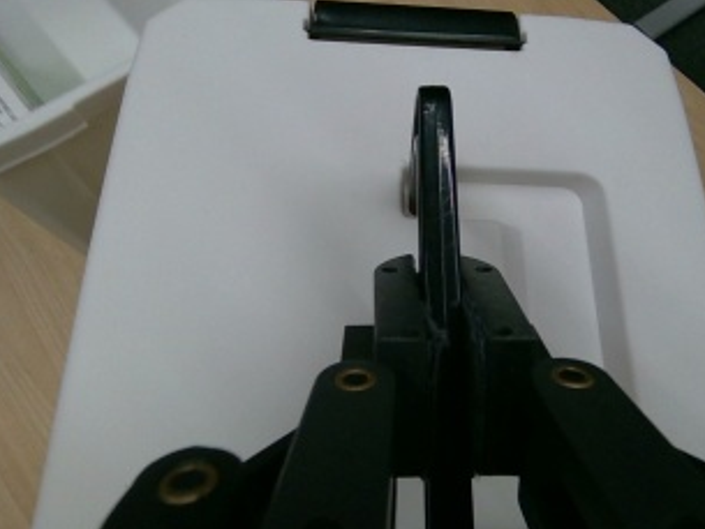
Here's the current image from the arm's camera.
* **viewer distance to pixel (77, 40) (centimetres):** 34.9
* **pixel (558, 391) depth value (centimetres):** 6.5
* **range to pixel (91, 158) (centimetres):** 20.3
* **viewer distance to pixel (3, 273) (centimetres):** 30.0
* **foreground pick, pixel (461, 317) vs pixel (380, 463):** pixel (380, 463)
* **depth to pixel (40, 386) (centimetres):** 27.8
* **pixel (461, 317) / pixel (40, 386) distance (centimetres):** 27.0
